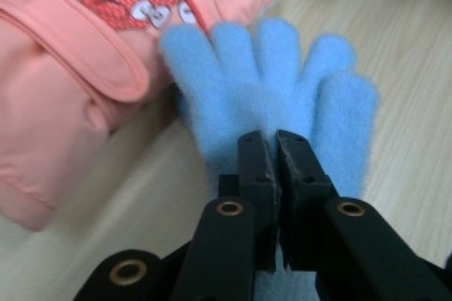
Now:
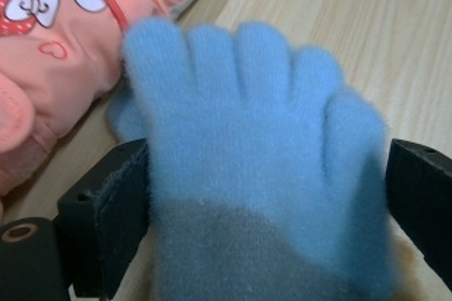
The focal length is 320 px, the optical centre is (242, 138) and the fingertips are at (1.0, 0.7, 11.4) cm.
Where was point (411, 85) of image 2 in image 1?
[385, 120]
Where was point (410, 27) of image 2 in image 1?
[391, 78]
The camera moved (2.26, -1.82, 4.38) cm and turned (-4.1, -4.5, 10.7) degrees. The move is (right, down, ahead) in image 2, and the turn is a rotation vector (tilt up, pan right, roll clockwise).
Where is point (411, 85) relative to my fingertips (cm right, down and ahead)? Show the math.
Match in image 1: (385, 120)
Lens distortion: small
Without the rotation = (385, 120) rotated by (4.1, 4.5, -10.7) degrees = (409, 66)
Parallax in y = 66 - 85 = -19 px
Pixels from centre = 66 - 138 = -72 px
Depth = (focal length * move down - pixels from centre * move ahead) / parallax = (320 * (-1.82) - (-72) * 4.38) / (-19) = (-582.4 - (-315.36)) / (-19) = -267.04 / (-19) = 14.1 cm
Right of the camera = (x - centre x) * depth / focal length = (411 - 242) * 14.1 / 320 = 7.4 cm
Down from the camera = (y - centre y) * depth / focal length = (85 - 138) * 14.1 / 320 = -2.3 cm
Offset = (right, down, depth) - fingertips = (7.4, -2.3, 14.1) - (1.0, 0.7, 11.4) = (6.4, -3.0, 2.7) cm
Between the fingers? no
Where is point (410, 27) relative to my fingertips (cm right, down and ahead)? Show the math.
Match in image 1: (391, 78)
Lens distortion: small
Without the rotation = (391, 78) rotated by (4.1, 4.5, -10.7) degrees = (409, 20)
Parallax in y = 20 - 27 = -7 px, too small to triangulate
Estimated depth: about 14.6 cm
Right of the camera = (x - centre x) * depth / focal length = (410 - 242) * 14.6 / 320 = 7.7 cm
Down from the camera = (y - centre y) * depth / focal length = (27 - 138) * 14.6 / 320 = -5.1 cm
Offset = (right, down, depth) - fingertips = (7.7, -5.1, 14.6) - (1.0, 0.7, 11.4) = (6.7, -5.8, 3.2) cm
Between the fingers? no
